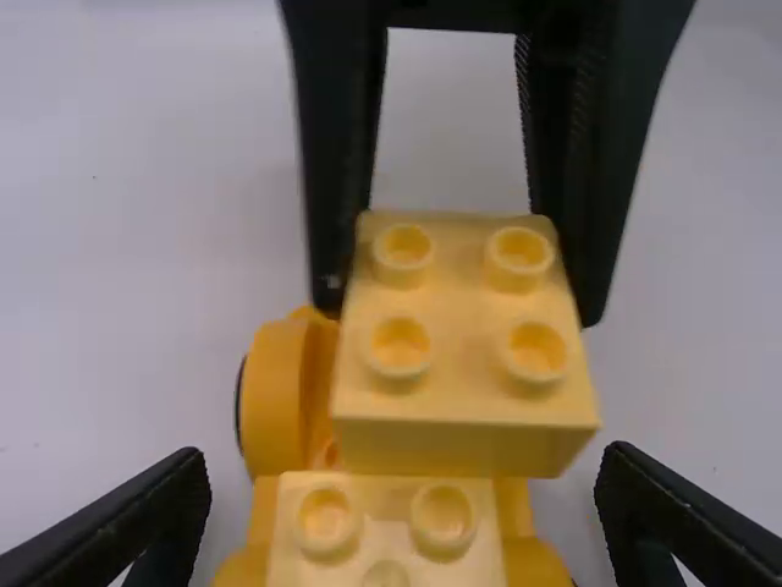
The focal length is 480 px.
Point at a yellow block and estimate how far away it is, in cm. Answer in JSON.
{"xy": [462, 372], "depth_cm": 6.1}
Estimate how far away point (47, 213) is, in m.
0.173
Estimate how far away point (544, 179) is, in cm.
9.1
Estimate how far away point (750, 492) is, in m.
0.105
